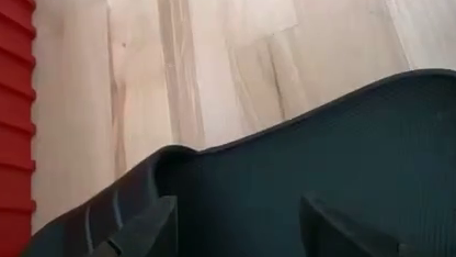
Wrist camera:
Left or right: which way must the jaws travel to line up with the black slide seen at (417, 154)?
right

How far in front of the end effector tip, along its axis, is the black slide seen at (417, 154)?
0.055 m

